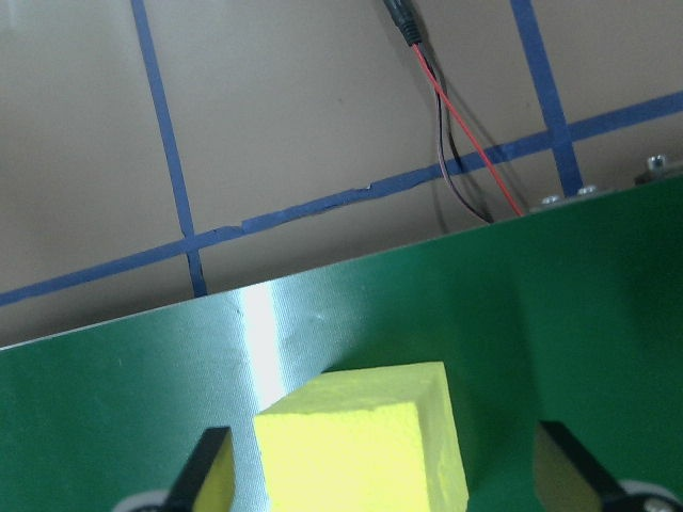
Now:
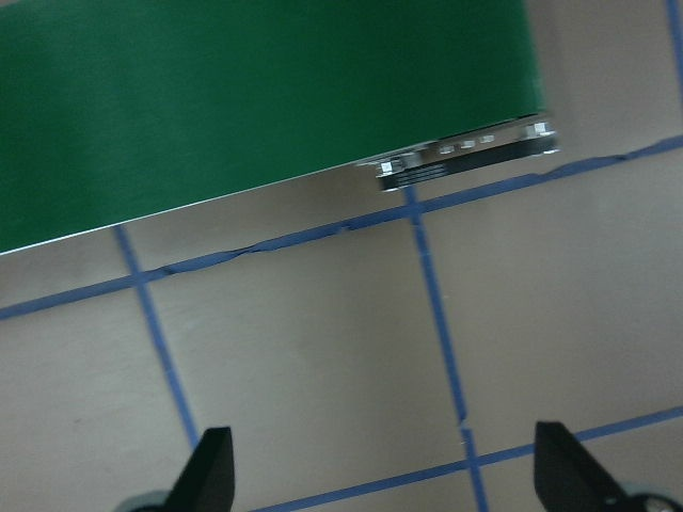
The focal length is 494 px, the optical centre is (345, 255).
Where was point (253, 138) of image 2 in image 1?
out of view
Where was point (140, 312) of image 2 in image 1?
out of view
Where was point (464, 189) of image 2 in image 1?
out of view
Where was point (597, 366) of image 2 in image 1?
out of view
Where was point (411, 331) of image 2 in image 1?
out of view
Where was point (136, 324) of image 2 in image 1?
out of view
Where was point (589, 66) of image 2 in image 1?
out of view
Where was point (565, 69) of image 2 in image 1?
out of view
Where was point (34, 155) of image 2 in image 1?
out of view
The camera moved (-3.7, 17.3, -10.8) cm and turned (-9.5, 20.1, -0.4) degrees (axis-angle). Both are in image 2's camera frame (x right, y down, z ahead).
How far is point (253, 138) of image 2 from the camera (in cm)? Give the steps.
Match in image 1: out of view, so can't triangulate
Estimated depth: about 33.4 cm
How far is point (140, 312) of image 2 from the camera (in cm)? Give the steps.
Match in image 1: out of view, so can't triangulate
Estimated depth: about 42.9 cm
